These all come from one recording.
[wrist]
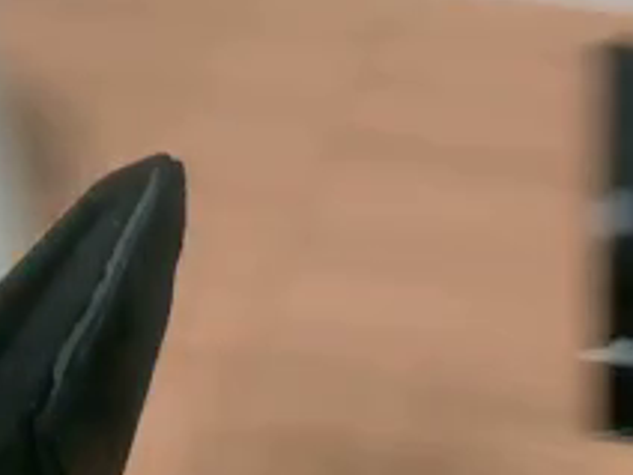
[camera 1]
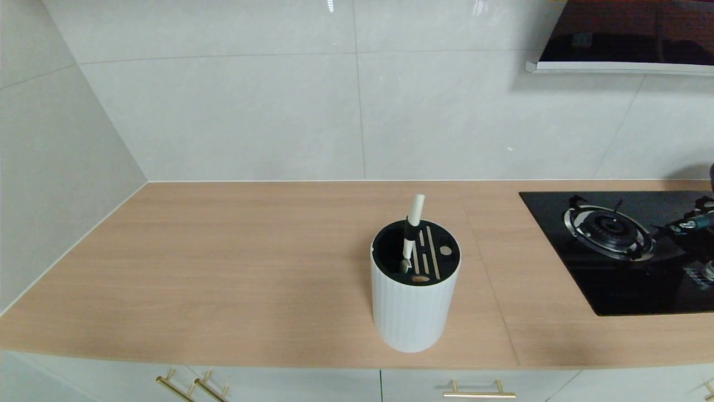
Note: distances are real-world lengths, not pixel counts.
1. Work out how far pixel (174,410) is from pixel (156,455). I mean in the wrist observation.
Around 26 millimeters
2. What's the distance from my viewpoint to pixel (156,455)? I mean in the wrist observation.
Around 501 millimeters
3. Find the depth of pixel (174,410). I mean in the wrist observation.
Around 518 millimeters
